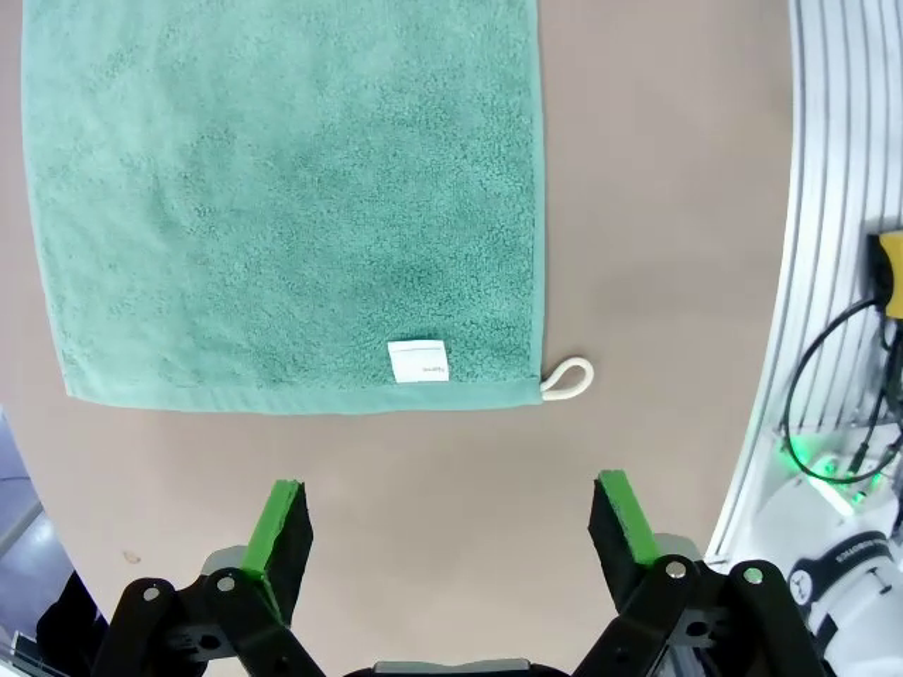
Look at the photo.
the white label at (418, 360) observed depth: 29.2 cm
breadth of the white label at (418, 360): 3.2 cm
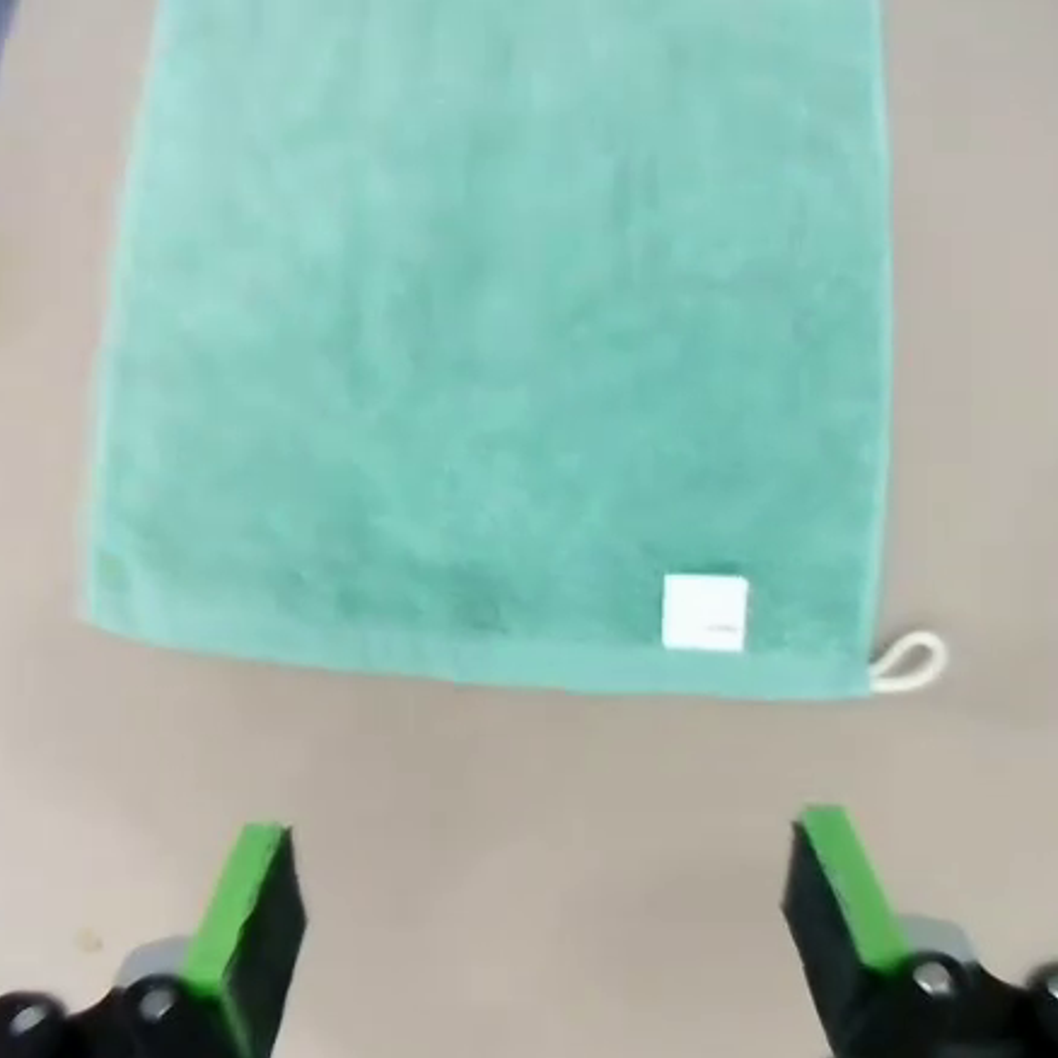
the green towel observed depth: 33.6 cm
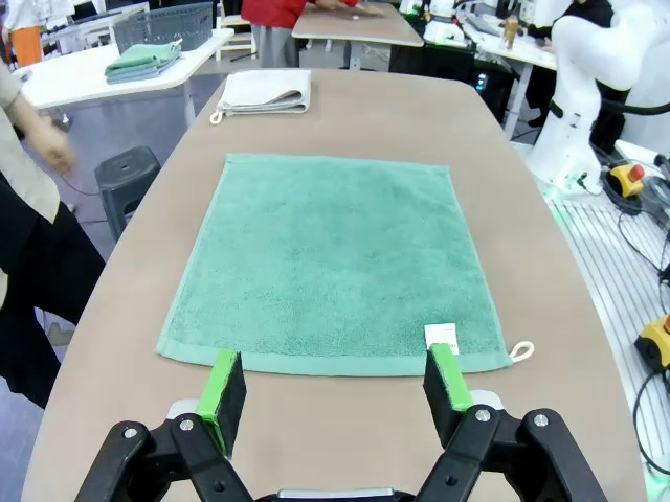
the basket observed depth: 94.5 cm
